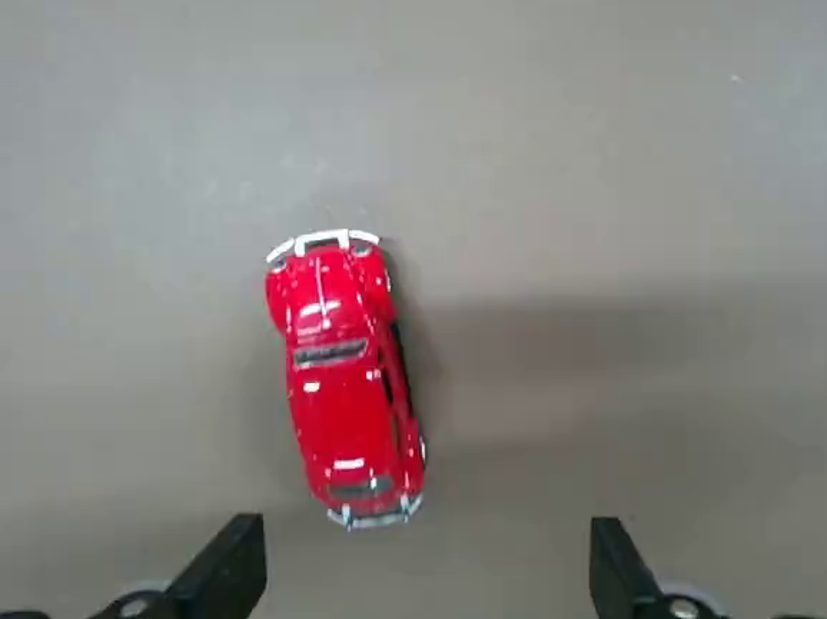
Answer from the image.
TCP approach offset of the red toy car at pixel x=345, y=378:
1.7 inches.
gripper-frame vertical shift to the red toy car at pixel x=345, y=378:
1.3 inches up.
